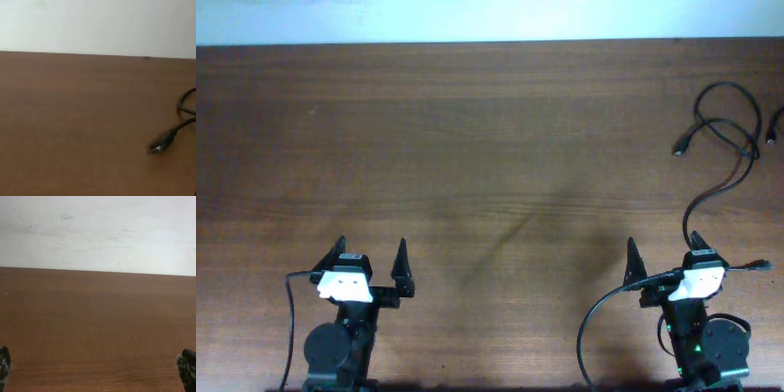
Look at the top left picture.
Input: In three-dimensional space, how far apart are the spot at <130, 100> and the spot at <95, 19>? (in millimetres) Return JSON.
Output: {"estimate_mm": 194}
Input: What's the distance from my viewpoint to the spot at <130, 100>? (in millimetres) Return JSON.
Output: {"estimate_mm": 495}
Input: Has the spot at <89, 104> got more than 700 mm of space between it and the camera? Return JSON.
Output: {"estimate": false}
